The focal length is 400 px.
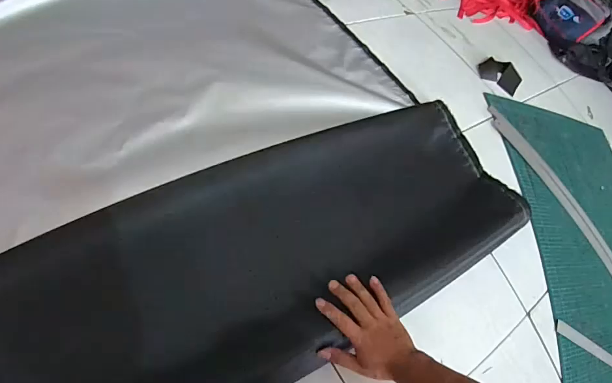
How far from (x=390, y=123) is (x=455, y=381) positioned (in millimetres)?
533

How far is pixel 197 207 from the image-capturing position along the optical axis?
0.607 m

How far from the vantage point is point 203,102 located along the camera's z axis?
748 millimetres

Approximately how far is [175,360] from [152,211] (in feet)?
0.777

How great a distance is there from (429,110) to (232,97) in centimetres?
44.5

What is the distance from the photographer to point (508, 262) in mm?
747

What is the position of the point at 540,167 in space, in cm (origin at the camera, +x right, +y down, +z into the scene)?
(61.7, -8.6, 92.5)

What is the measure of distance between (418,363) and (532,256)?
1.505 feet

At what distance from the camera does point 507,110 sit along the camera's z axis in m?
1.000

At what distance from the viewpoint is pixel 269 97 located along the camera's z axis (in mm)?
792

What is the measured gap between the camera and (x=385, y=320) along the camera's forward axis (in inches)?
21.52

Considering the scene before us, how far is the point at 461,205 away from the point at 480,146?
23.1 cm

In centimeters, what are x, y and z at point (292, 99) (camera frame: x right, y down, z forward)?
(-2.4, -18.9, 80.7)

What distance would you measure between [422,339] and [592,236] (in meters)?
0.644

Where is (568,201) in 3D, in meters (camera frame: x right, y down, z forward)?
(0.696, -0.003, 0.895)

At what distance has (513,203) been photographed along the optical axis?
2.448ft

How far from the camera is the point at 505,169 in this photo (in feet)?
2.800

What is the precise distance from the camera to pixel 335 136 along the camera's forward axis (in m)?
0.756
